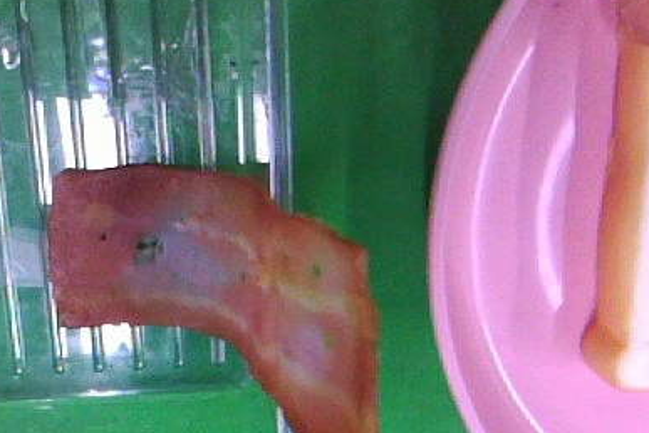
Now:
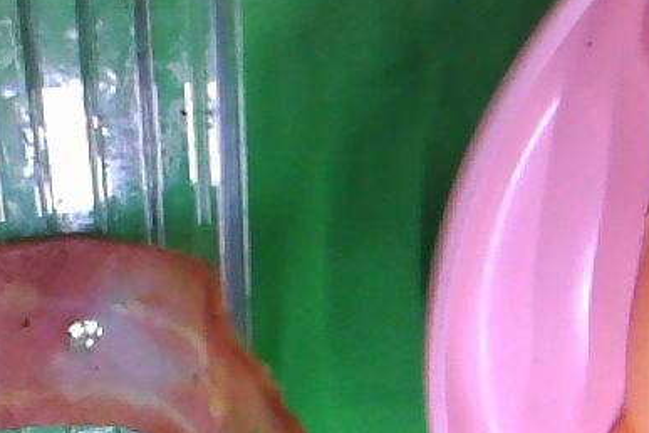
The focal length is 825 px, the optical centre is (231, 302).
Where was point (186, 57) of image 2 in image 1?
[234, 18]
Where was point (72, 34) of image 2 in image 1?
[146, 0]
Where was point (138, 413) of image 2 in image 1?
[192, 313]
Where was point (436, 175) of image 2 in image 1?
[437, 115]
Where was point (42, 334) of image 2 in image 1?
[116, 247]
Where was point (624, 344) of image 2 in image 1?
[593, 256]
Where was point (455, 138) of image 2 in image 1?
[451, 85]
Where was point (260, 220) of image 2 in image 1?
[293, 154]
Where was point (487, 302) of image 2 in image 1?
[478, 215]
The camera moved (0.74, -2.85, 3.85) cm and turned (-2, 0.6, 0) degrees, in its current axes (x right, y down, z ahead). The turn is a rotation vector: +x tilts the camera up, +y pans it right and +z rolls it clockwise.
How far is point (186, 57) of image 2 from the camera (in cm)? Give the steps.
In image 1: (234, 18)
Lens distortion: small
Corrected for the turn = (234, 18) rotated by (2, -0.6, 0) degrees = (225, -15)
Parallax in y = -15 − 57 = -72 px
Pixels from centre = -15 − 302 = -317 px
Depth = (focal length × move down − pixels from centre × move ahead) ÷ parallax = (825 × (-2.85) − (-317) × 3.85) ÷ (-72) = (-2351.25 − (-1220.45)) ÷ (-72) = -1130.8 ÷ (-72) = 15.7 cm
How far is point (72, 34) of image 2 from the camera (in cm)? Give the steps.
In image 1: (146, 0)
Lens distortion: small
Corrected for the turn = (146, 0) rotated by (2, -0.6, 0) degrees = (136, -33)
Parallax in y = -33 − 34 = -67 px
Pixels from centre = -33 − 302 = -335 px
Depth = (focal length × move down − pixels from centre × move ahead) ÷ parallax = (825 × (-2.85) − (-335) × 3.85) ÷ (-67) = (-2351.25 − (-1289.75)) ÷ (-67) = -1061.5 ÷ (-67) = 15.8 cm
